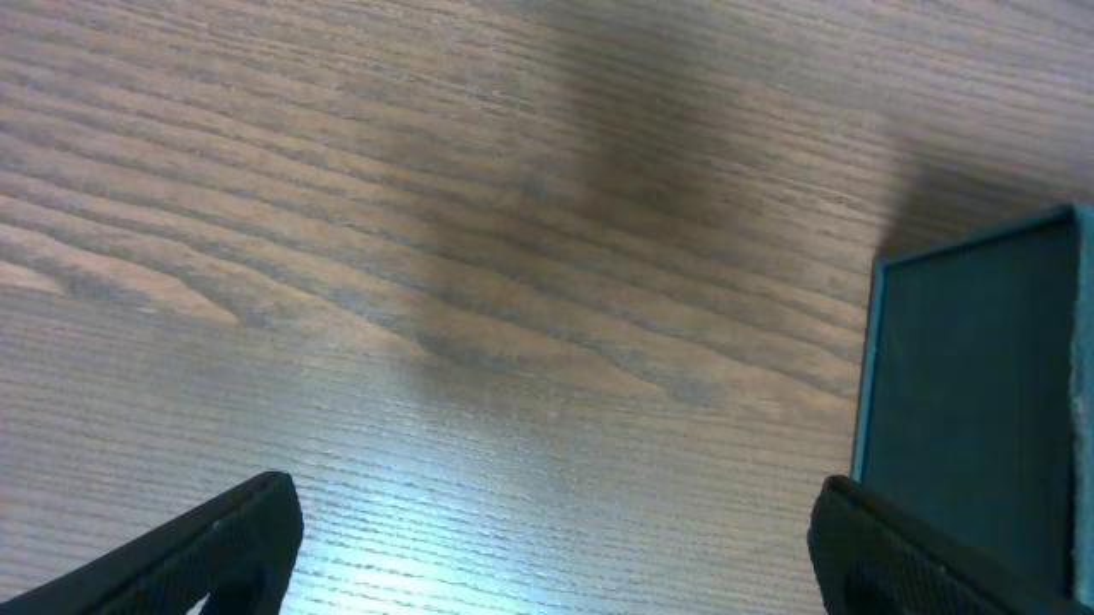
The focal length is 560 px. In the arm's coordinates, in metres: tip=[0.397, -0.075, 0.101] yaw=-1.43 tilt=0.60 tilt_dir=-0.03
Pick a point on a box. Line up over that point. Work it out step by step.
Box: pixel (975, 436)
Going straight down, the gripper lands at: (512, 440)
Offset right in the picture: about 0.133 m
Offset up in the picture: about 0.006 m
Picture right, in the arm's axes = (cos(yaw), sin(yaw)) = (cos(-1.43), sin(-1.43)) = (0.140, -0.990)
Picture up, in the arm's axes = (-sin(yaw), cos(yaw)) = (0.990, 0.140)
Move = offset right * picture right + offset up * picture up = 0.133 * (0.140, -0.990) + 0.006 * (0.990, 0.140) = (0.025, -0.131) m
New position = tip + move = (0.397, -0.075) + (0.025, -0.131) = (0.422, -0.206) m
Distance to move = sqrt(0.025^2 + (-0.131)^2) = 0.133 m
Lined up before moving (within 0.02 m)? 0.133 >= 0.02, so no
